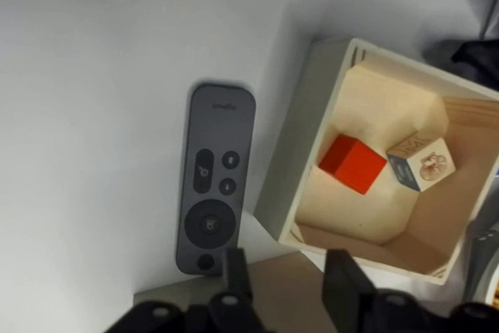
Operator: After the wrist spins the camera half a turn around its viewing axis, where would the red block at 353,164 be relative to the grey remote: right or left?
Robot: left
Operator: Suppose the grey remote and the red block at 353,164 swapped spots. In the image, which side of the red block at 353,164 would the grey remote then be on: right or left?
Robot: right
